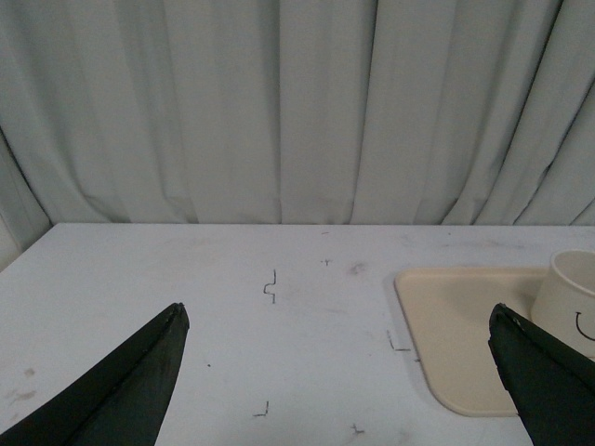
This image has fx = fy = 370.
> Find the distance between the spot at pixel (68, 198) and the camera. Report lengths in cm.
60.1
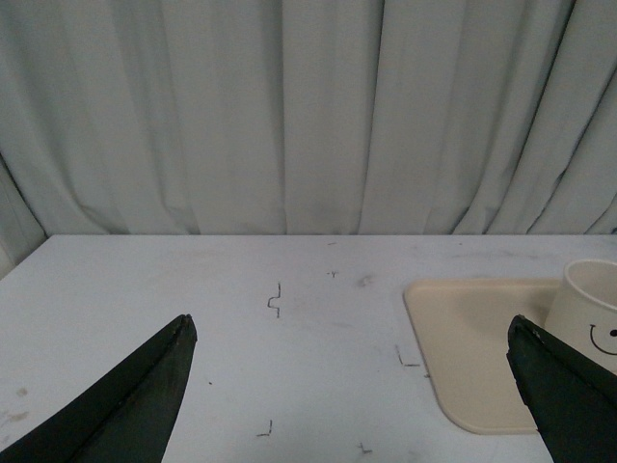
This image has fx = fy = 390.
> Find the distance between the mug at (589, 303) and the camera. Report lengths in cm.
35.6
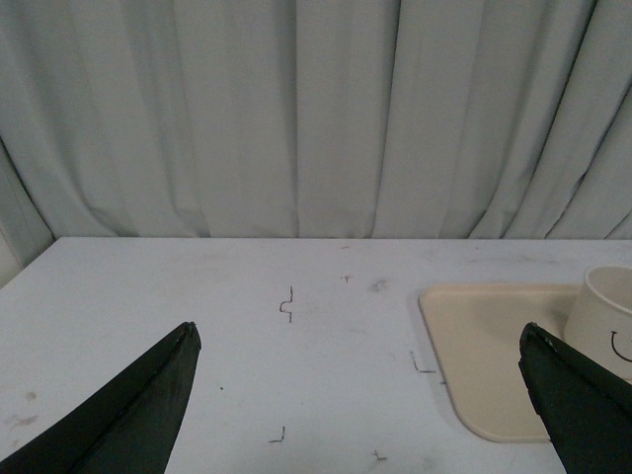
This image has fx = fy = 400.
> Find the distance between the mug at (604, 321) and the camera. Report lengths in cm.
36.1
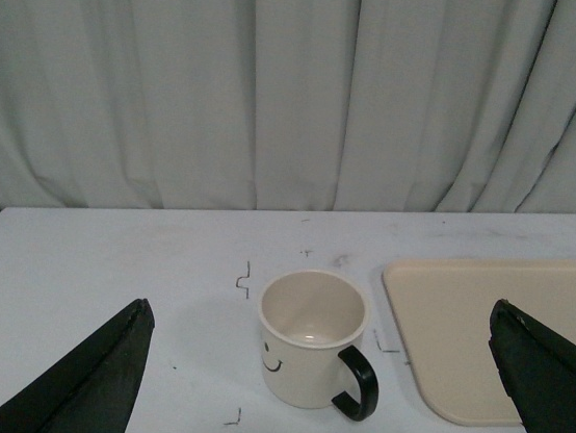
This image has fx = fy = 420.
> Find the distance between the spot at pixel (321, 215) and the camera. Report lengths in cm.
63.5
